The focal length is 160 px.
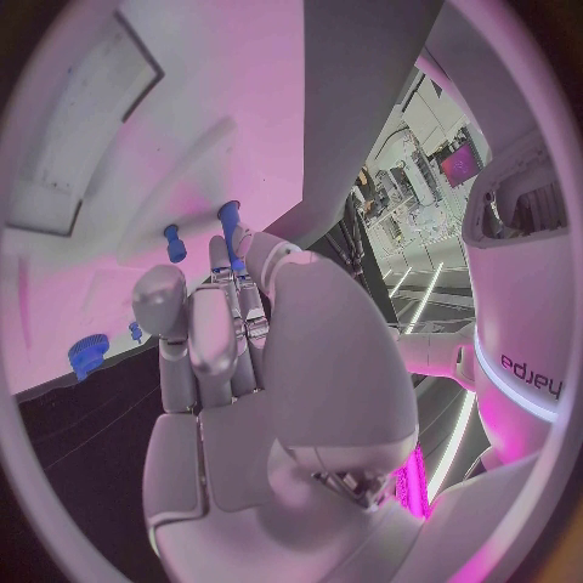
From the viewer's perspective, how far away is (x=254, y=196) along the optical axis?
144 millimetres

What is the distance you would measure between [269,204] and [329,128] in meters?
0.093

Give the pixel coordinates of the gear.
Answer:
[86,355]

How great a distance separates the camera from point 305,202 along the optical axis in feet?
0.788

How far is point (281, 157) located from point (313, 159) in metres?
0.051

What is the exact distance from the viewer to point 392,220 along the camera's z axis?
305.8cm

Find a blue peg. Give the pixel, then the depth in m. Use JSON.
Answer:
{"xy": [228, 221], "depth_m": 0.121}

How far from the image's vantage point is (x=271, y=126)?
0.088 metres

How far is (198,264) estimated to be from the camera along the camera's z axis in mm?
176

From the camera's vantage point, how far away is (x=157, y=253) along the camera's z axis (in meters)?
0.107

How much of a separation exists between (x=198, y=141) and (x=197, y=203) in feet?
0.138

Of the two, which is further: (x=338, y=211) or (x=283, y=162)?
(x=338, y=211)

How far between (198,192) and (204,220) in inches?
1.17

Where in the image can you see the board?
[182,109]

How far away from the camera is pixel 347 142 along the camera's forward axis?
0.509 ft

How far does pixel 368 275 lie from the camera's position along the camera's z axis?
130.8cm

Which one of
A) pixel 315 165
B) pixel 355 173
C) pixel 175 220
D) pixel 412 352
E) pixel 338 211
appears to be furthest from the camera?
pixel 338 211

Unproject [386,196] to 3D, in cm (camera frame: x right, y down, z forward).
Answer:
(214.8, -160.9, 286.3)

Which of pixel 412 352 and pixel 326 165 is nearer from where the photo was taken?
pixel 326 165

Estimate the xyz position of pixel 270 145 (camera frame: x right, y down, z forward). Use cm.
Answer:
(-1.1, -8.5, 10.2)
